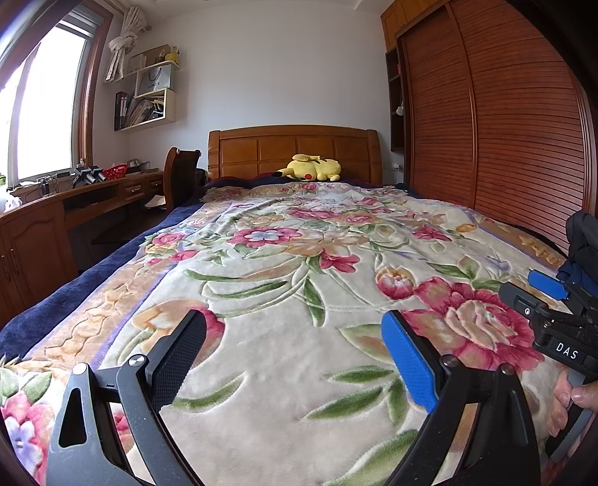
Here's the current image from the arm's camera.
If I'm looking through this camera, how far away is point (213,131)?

63.3 inches

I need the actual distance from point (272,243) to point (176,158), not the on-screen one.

31.9 inches

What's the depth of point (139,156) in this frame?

64.4 inches

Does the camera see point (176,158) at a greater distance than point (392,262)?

Yes

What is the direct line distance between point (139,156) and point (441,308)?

90.8 inches

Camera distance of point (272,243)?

23.3 inches

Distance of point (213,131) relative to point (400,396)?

77.1 inches

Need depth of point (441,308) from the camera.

12.0 inches

